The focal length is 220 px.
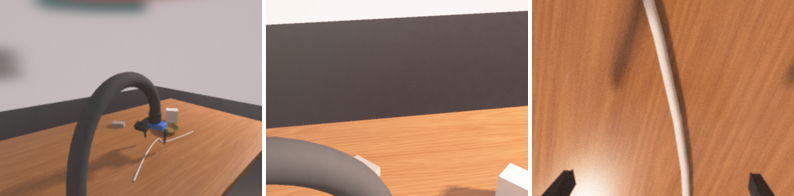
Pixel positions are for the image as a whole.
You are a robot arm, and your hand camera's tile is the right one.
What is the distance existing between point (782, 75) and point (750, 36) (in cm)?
3.4

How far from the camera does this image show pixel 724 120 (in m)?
0.15

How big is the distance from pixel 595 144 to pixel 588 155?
1.2 cm

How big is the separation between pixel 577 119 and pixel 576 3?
0.08 metres

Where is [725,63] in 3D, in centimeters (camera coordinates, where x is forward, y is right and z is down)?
(13.8, 3.9, -2.2)

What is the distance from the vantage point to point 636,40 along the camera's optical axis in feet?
0.45

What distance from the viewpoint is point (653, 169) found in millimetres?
175

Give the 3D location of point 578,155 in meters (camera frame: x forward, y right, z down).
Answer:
(0.173, -0.065, 0.044)

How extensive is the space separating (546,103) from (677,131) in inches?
3.65

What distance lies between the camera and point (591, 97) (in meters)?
0.15

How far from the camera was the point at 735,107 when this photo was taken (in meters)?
0.15

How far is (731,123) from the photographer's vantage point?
0.15 m

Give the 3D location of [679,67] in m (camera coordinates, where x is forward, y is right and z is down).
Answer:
(0.141, 0.010, -0.020)

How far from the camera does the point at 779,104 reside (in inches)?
5.81

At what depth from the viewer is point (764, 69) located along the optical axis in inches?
5.46

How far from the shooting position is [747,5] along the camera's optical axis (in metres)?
0.12
